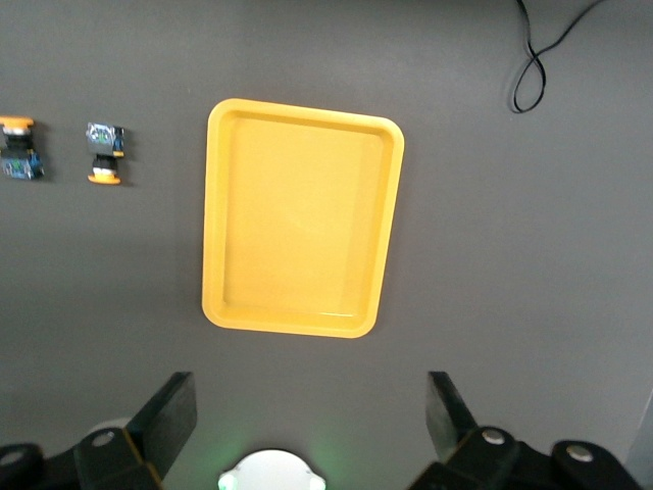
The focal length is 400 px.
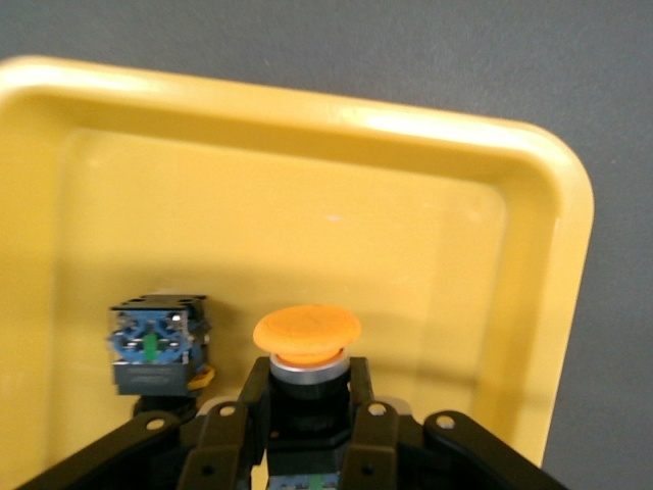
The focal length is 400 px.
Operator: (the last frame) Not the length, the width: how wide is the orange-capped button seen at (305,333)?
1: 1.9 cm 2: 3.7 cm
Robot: 2: 3.7 cm
